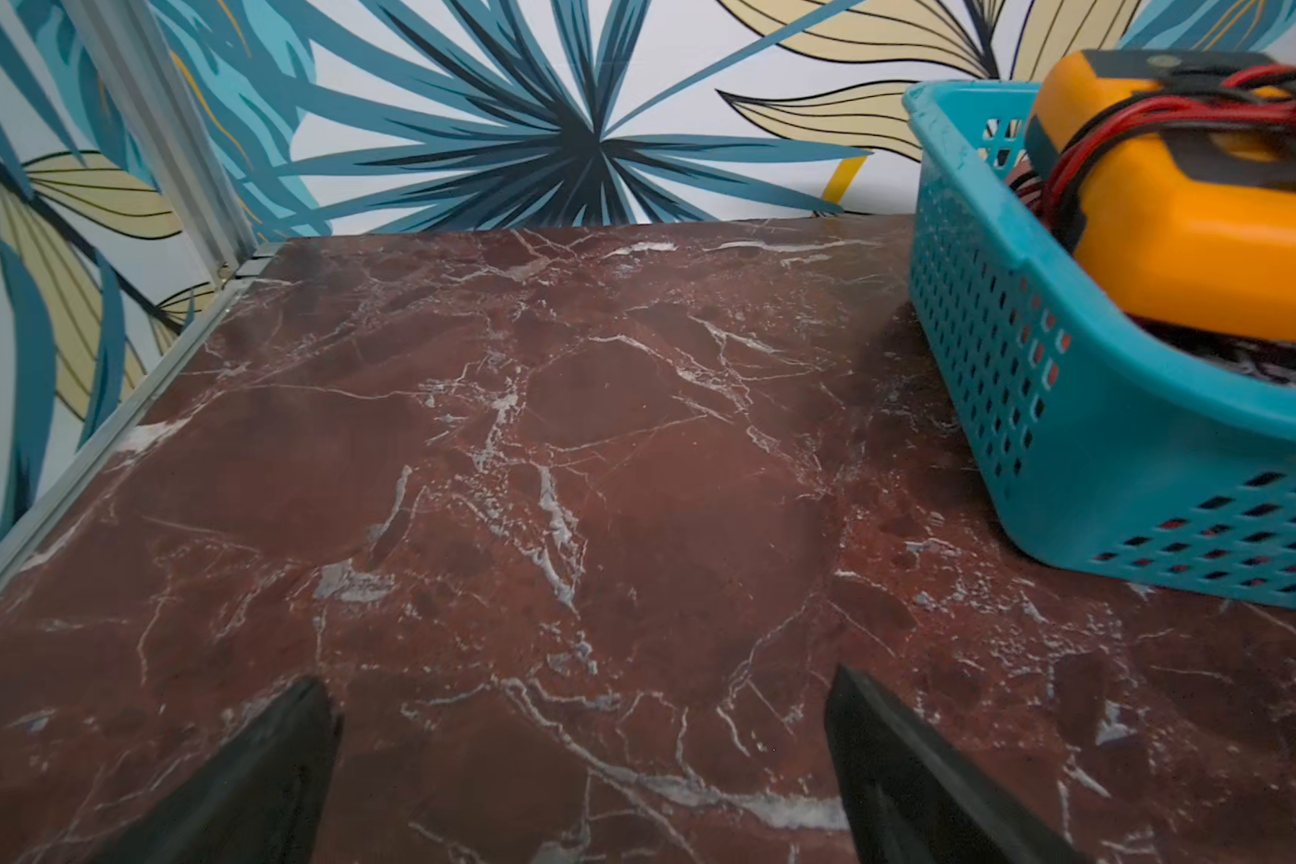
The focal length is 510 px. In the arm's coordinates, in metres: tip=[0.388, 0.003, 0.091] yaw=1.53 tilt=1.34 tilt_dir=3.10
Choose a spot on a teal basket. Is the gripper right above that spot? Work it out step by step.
Teal basket: pixel (1145, 457)
Going straight down, the gripper lands at: (582, 820)
Gap right in the image ≈ 0.155 m
Gap up in the image ≈ 0.057 m
Image right, in the arm's axes = (cos(yaw), sin(yaw)) = (cos(1.53), sin(1.53)) = (0.041, 0.999)
Image up, in the arm's axes = (-sin(yaw), cos(yaw)) = (-0.999, 0.041)
Move = gap right × image right + gap up × image up = 0.155 × (0.041, 0.999) + 0.057 × (-0.999, 0.041) = (-0.051, 0.157) m
Target = tip + move = (0.388, 0.003) + (-0.051, 0.157) = (0.337, 0.160) m
Length of the move = √((-0.051)² + 0.157²) = 0.165 m
Lined up (within 0.02 m)? 0.165 ≥ 0.02, so no
